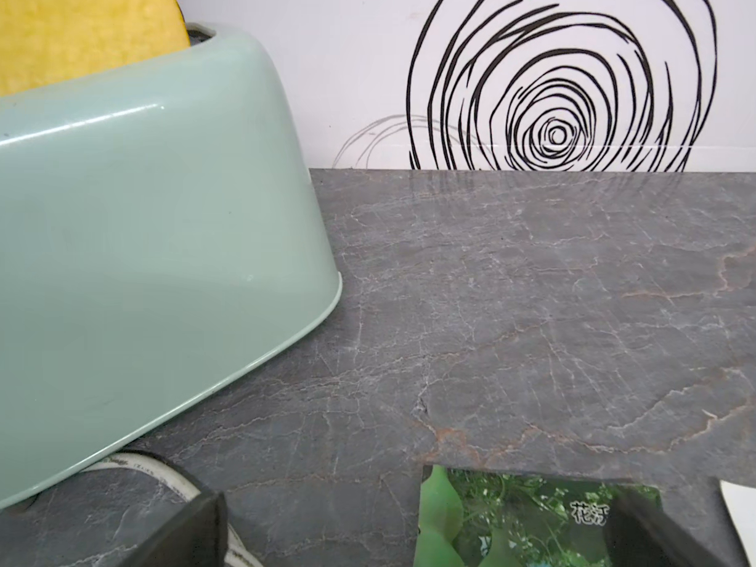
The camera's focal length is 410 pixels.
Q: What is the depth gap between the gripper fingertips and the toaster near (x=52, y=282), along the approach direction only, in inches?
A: 3.3 inches
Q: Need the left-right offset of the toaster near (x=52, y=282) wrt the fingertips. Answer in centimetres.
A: 14.5 centimetres left
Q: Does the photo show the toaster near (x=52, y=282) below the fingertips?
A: no
